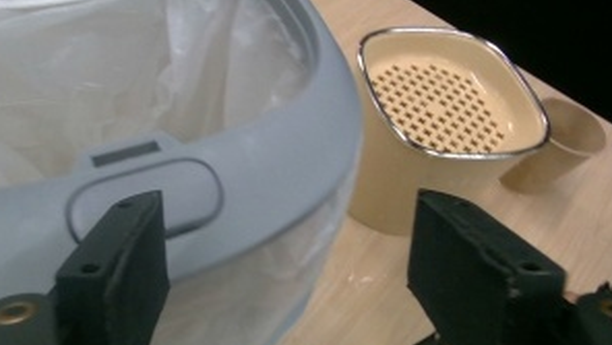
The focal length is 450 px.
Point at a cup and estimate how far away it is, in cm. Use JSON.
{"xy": [575, 143], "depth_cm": 44.2}
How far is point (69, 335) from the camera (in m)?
0.069
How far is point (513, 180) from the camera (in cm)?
46.4
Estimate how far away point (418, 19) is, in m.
0.618
